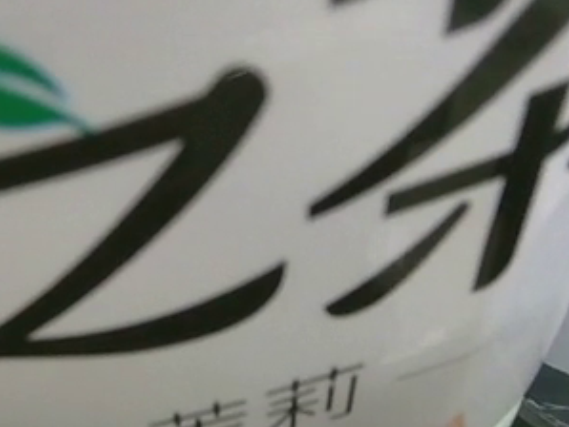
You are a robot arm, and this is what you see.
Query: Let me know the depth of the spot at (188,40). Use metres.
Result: Approx. 0.046 m.
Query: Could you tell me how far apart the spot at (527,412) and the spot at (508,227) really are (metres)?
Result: Approx. 0.032 m.
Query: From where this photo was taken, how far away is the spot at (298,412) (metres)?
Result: Approx. 0.068 m.
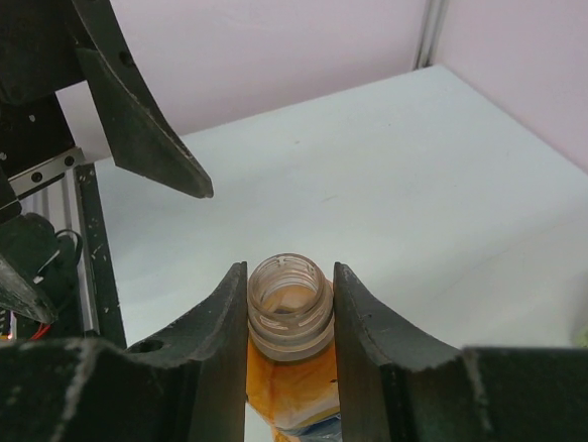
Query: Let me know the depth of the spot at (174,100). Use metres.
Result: Approx. 0.710 m.
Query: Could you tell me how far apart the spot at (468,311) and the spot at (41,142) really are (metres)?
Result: Approx. 0.454 m.
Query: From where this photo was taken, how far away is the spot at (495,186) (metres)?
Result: Approx. 0.597 m.
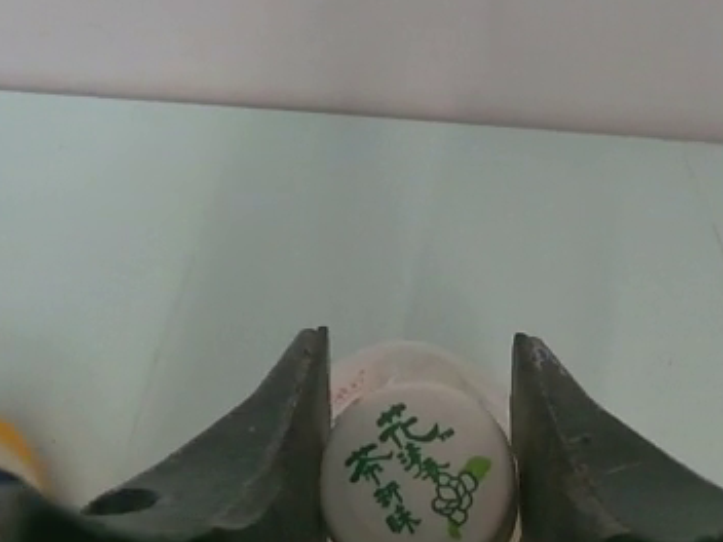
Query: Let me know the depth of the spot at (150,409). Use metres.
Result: Approx. 0.373 m.
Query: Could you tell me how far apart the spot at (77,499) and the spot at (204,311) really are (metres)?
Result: Approx. 0.099 m.
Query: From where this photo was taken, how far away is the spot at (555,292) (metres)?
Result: Approx. 0.369 m.
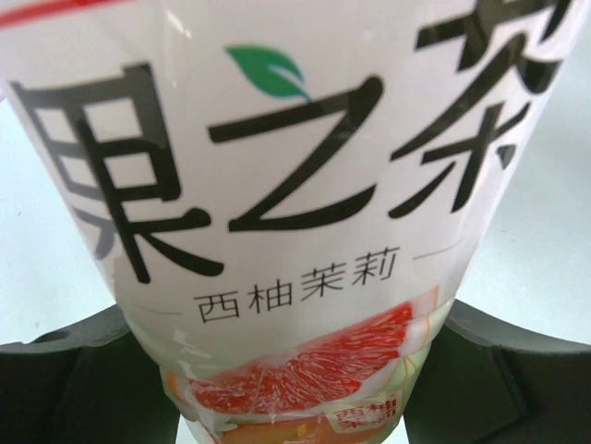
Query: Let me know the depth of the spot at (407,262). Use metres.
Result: Approx. 0.063 m.
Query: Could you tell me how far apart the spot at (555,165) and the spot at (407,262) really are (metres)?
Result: Approx. 0.342 m.
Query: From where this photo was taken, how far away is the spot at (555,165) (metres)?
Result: Approx. 0.324 m.
